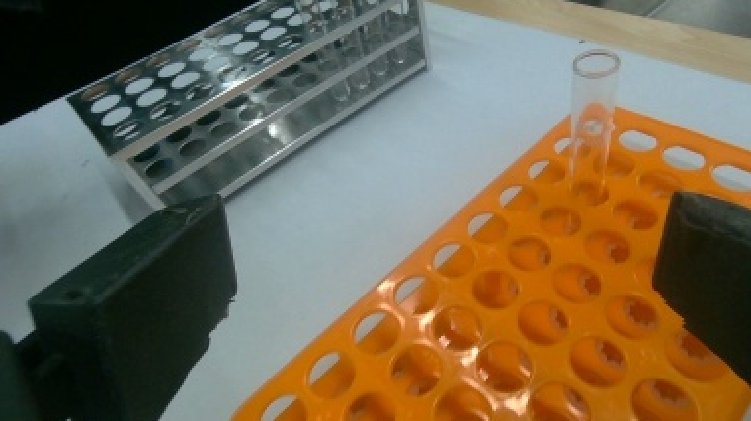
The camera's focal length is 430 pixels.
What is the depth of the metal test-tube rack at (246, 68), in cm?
30.2
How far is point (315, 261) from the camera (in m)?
0.258
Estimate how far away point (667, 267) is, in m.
0.081
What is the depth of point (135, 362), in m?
0.060
